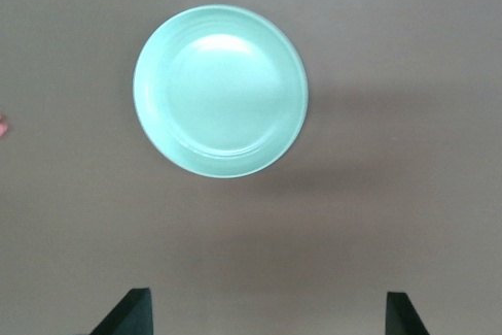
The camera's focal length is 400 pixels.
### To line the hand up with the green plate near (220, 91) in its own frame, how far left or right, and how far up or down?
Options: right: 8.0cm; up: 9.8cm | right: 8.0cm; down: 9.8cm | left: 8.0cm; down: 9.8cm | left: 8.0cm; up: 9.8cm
left: 8.0cm; up: 9.8cm

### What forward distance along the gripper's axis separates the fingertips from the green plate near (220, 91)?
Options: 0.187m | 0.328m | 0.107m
0.328m

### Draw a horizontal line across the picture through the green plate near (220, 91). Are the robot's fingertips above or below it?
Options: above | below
below

